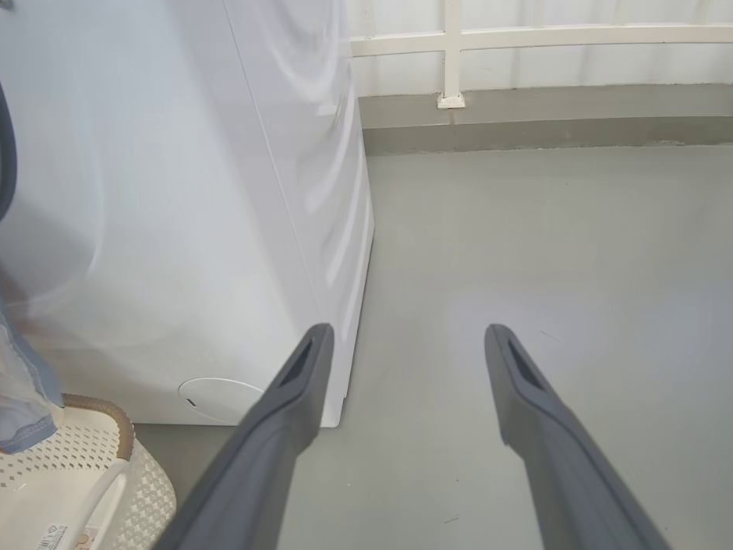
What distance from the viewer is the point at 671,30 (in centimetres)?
75.5

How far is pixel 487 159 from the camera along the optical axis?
86.6cm

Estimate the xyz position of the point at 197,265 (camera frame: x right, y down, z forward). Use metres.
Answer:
(-0.112, -0.006, 0.266)

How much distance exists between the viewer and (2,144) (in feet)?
0.787

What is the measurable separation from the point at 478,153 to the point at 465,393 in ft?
2.086

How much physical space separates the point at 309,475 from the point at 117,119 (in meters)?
0.357

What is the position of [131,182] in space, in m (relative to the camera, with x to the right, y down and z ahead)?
(-0.133, -0.053, 0.227)

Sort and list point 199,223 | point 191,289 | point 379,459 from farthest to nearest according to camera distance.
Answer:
point 379,459 > point 191,289 > point 199,223

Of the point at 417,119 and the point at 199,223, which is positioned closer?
the point at 199,223

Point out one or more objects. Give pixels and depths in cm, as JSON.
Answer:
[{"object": "basket", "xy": [15, 493], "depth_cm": 43.0}, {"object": "white railing", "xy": [600, 40], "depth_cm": 78.5}]

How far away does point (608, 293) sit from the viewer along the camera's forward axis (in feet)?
1.725

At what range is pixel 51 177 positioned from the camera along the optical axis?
25.2 centimetres

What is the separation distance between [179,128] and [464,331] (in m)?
0.413

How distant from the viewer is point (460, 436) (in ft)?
1.341

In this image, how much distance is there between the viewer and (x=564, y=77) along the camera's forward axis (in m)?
0.941

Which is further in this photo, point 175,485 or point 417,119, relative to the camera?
point 417,119

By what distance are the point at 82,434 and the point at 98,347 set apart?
0.119 meters

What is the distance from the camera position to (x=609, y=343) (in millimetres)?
465
